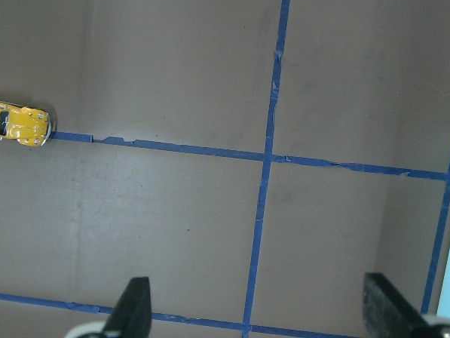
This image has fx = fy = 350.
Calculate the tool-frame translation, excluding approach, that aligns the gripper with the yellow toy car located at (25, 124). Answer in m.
0.26 m left / 0.07 m up

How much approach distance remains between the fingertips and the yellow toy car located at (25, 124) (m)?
0.28 m

